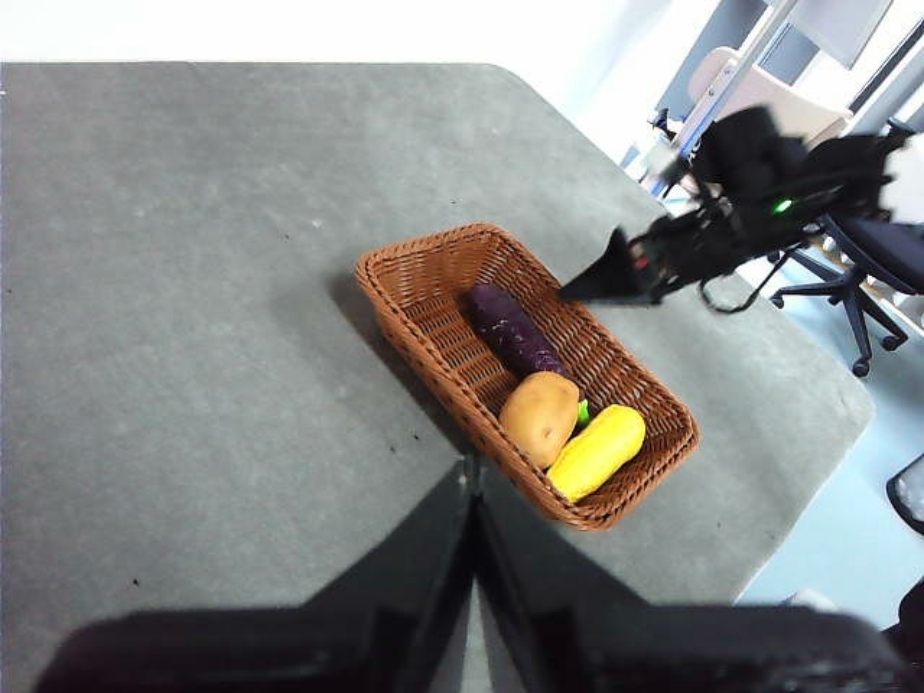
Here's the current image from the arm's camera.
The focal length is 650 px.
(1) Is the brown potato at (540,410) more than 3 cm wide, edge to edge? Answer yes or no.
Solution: yes
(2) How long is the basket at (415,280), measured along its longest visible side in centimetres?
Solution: 28.4 cm, roughly.
